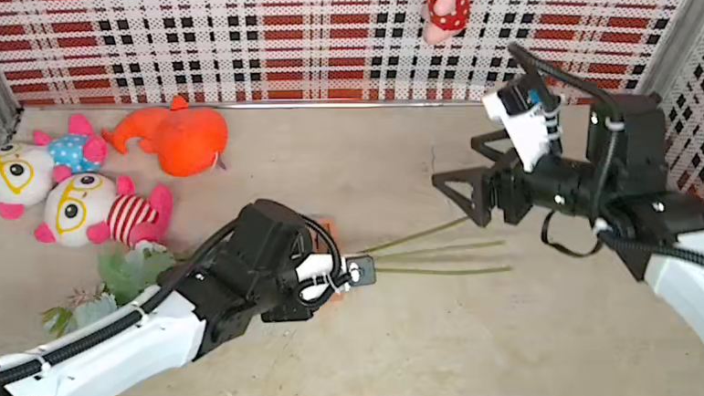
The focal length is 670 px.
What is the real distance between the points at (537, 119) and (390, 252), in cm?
26.6
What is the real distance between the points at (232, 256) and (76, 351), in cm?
20.0
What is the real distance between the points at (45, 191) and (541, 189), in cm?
74.6
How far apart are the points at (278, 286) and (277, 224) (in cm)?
10.8
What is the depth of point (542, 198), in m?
0.695
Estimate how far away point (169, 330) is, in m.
0.564
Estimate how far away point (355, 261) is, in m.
0.738
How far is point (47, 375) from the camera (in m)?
0.478
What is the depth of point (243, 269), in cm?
65.6
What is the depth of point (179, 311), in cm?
58.7
